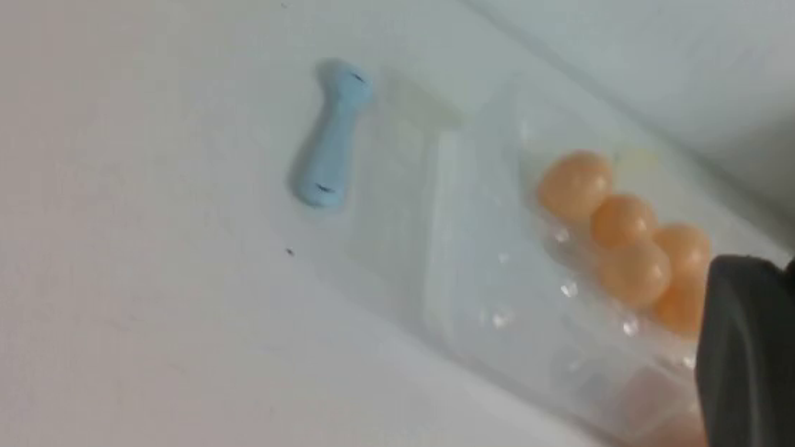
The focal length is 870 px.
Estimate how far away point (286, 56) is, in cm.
45.4
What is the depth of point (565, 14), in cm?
82.8
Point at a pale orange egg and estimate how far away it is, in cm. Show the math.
Pixel: (574, 186)
Edges: (553, 165), (599, 203)
Apparent size = √((599 − 553)² + (203 − 165)²) = 60 px
Actual size ≈ 3.9 cm
Depth = focal length × actual size ÷ apparent size = 870 × 3.9 ÷ 60 = 56.5 cm
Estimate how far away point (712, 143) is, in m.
0.924
